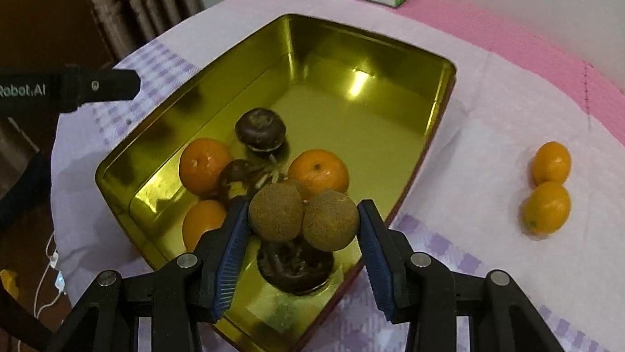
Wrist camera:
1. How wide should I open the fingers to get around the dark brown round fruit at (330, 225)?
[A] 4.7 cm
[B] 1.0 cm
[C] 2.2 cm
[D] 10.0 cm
C
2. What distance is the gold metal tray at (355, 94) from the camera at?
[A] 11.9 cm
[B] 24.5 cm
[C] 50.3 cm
B
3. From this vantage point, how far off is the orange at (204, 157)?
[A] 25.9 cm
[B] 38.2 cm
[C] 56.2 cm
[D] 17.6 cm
D
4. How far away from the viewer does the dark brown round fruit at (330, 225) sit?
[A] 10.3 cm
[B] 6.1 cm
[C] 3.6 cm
A
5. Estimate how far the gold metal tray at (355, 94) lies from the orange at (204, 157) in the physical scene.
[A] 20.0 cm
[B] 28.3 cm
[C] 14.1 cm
C
